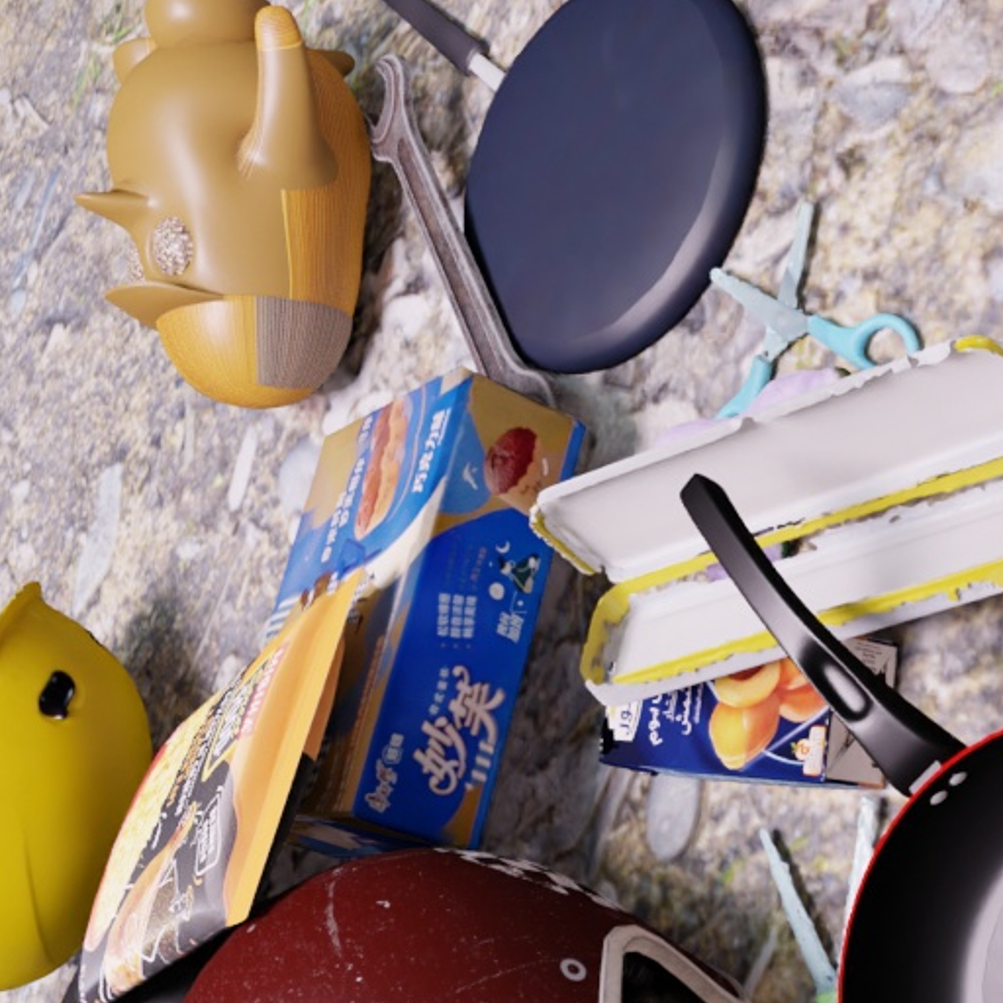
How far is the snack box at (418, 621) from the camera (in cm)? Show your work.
Endpoints: (471, 376), (350, 835)
True size ≈ 21.9 cm
Size in pixels = sqrt((471 - 350)^2 + (835 - 376)^2) = 475 px
Focal length ≈ 1800 px
Distance = focal length * true size / size in pixels = 1800 * 21.9 / 475 = 83.0 cm
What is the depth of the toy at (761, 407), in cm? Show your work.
Endpoints: (856, 372), (711, 578)
True size ≈ 10.5 cm
Size in pixels = sqrt((856 - 711)^2 + (578 - 372)^2) = 252 px
Distance = focal length * true size / size in pixels = 1800 * 10.5 / 252 = 75.0 cm
